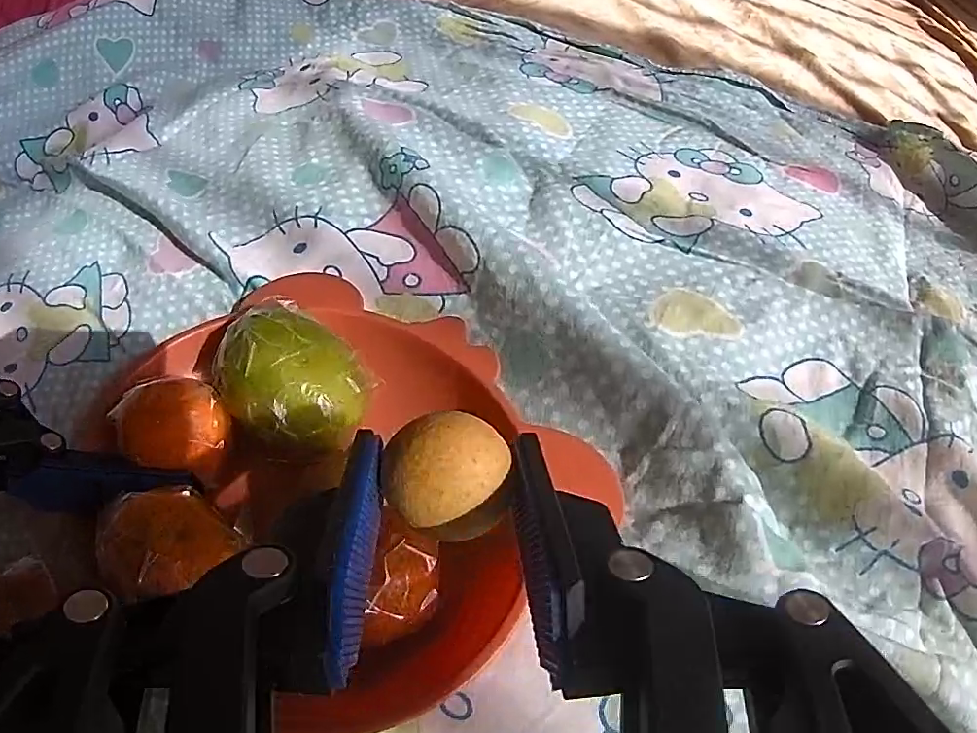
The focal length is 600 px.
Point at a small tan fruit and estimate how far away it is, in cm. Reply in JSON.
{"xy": [448, 475], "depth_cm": 10.5}
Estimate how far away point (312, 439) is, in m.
0.173
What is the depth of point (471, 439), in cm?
10.9
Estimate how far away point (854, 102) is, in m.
0.360
